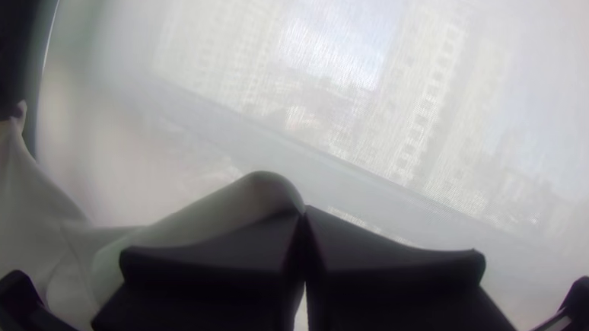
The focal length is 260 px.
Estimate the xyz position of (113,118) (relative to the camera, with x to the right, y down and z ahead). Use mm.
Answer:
(-407, -96, 475)

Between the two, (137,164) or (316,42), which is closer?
(316,42)

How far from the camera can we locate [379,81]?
0.947 ft

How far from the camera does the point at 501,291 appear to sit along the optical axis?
0.29 metres

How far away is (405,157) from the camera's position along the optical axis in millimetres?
303

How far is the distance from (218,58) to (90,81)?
0.41 meters

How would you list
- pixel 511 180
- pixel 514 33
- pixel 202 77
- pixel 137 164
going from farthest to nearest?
pixel 137 164, pixel 202 77, pixel 511 180, pixel 514 33

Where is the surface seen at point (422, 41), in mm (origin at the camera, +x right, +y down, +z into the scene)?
(150, -143, 254)

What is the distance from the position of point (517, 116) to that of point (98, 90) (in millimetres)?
795

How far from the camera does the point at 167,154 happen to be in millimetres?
437

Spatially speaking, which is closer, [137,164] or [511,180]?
[511,180]

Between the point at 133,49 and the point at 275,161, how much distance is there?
0.37 meters

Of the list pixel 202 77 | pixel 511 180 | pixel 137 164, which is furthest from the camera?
pixel 137 164

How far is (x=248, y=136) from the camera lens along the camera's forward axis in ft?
1.22

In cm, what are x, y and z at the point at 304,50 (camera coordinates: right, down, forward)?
(1.2, -14.5, 31.0)

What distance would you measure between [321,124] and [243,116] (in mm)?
116

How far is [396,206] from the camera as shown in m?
0.33

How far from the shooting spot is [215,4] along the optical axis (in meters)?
0.33

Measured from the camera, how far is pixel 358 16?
0.887 ft

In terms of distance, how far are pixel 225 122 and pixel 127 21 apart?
0.33m

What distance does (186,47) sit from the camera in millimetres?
372

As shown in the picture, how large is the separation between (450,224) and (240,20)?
1.353ft

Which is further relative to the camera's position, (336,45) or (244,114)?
(244,114)
